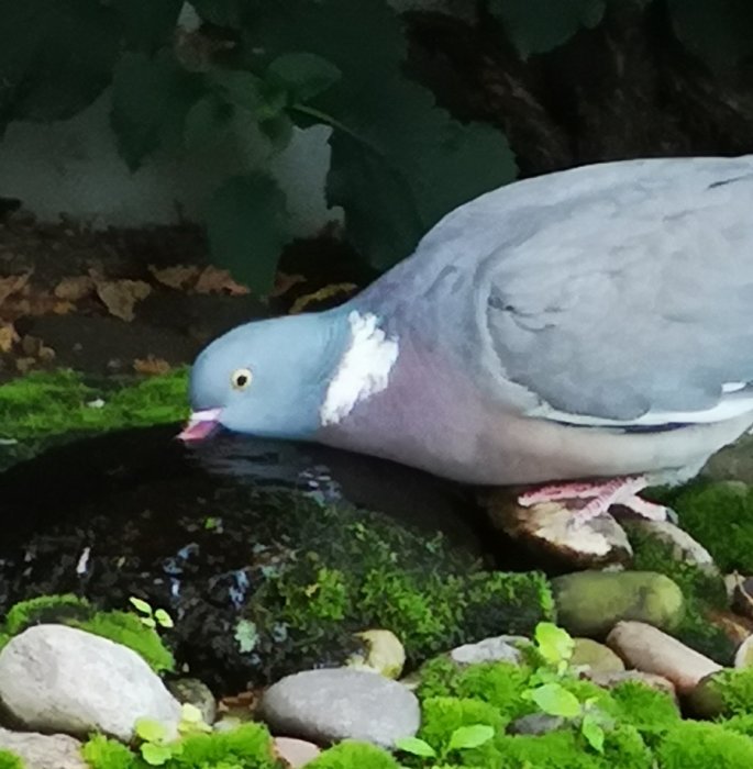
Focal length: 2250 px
Report the longest visible dimension of the rock seen at x=341, y=706. Round it. -> I'd say 7cm.
